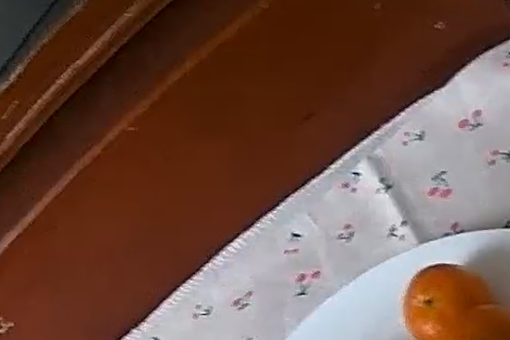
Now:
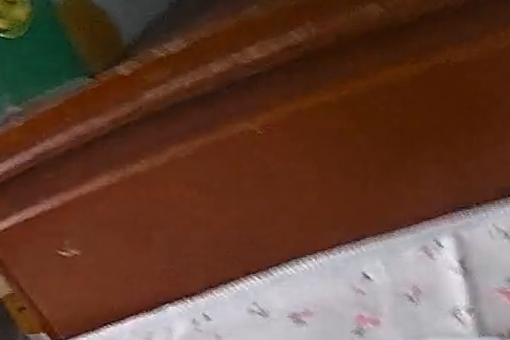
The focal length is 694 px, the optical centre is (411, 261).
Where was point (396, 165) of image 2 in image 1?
[282, 110]
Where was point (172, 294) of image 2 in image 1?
[118, 332]
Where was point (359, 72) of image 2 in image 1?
[206, 29]
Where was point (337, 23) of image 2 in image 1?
out of view
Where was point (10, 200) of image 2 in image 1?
out of view
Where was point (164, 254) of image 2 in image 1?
[93, 291]
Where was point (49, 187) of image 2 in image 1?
out of view
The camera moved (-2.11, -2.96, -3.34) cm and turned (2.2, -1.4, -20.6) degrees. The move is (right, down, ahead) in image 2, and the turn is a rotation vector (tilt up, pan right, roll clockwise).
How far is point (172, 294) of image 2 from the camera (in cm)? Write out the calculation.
In image 1: (118, 332)
Lens distortion: too large to triangulate
Estimated depth ≈ 44.8 cm
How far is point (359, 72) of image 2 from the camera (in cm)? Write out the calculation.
In image 1: (206, 29)
Lens distortion: too large to triangulate
Estimated depth ≈ 35.9 cm
